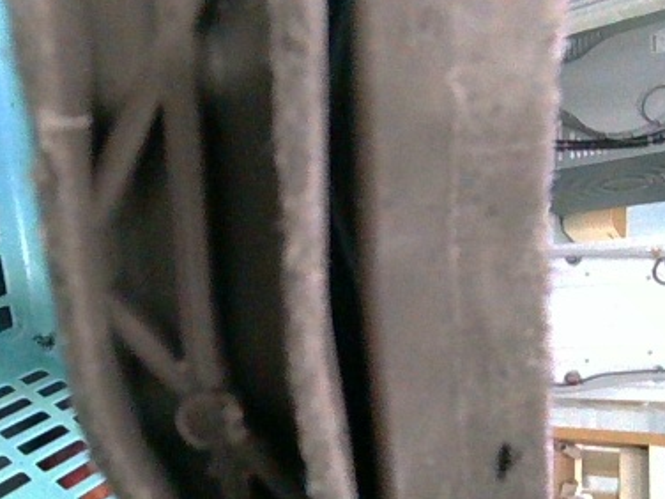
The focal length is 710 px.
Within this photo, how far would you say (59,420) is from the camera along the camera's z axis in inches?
11.64

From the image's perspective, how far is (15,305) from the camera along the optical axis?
0.330 metres

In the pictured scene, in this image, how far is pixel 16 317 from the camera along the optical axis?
33.2 cm

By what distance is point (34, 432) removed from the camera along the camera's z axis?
0.288m

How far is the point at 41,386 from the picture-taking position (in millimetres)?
316

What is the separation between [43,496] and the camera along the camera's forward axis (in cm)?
25.5

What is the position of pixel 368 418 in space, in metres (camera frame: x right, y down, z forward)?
(0.003, 0.014, 0.058)

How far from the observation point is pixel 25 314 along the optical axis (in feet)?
1.099

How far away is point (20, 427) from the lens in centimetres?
28.9

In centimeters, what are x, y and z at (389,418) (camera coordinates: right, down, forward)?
(0.5, 1.4, 5.7)

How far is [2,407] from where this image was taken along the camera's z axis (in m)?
0.300

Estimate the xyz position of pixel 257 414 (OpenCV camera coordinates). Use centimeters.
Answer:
(-0.6, 1.4, 6.0)
